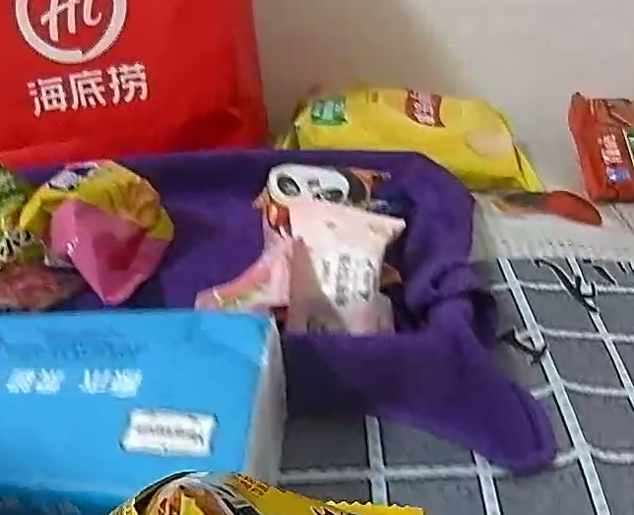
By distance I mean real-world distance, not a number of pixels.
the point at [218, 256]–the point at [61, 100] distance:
186 mm
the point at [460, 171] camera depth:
423 mm
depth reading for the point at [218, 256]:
352 mm
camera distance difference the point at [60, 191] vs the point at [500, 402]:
87 mm
